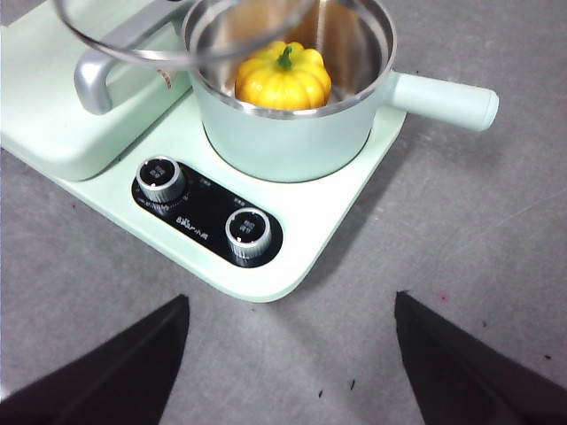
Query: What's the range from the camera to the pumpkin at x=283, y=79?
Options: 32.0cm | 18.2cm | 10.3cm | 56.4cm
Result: 32.0cm
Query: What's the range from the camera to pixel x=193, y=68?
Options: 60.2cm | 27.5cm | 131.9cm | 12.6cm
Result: 27.5cm
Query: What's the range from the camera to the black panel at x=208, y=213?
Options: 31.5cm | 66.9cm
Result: 31.5cm
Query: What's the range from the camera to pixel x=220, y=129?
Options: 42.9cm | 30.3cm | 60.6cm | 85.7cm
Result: 30.3cm
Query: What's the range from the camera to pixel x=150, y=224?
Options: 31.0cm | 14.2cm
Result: 31.0cm
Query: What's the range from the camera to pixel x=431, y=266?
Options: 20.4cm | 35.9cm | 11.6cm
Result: 35.9cm
